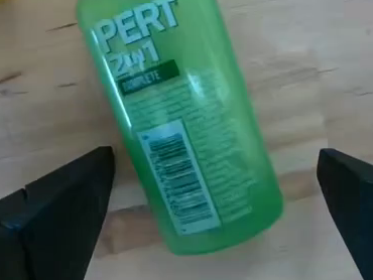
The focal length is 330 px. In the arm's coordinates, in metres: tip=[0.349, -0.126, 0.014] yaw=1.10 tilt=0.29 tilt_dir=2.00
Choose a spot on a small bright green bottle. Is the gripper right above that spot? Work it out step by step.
Small bright green bottle: pixel (180, 114)
Where the gripper would land: (214, 163)
Offset right in the image ≈ -0.014 m
Offset up in the image ≈ 0.019 m
Image right, in the arm's axes = (cos(yaw), sin(yaw)) = (cos(1.10), sin(1.10)) = (0.454, 0.891)
Image up, in the arm's axes = (-sin(yaw), cos(yaw)) = (-0.891, 0.454)
Move = offset right × image right + offset up × image up = -0.014 × (0.454, 0.891) + 0.019 × (-0.891, 0.454) = (-0.023, -0.004) m
New position = tip + move = (0.349, -0.126) + (-0.023, -0.004) = (0.326, -0.130) m
Length of the move = √((-0.023)² + (-0.004)²) = 0.023 m
Lined up (within 0.02 m)? 0.023 ≥ 0.02, so no
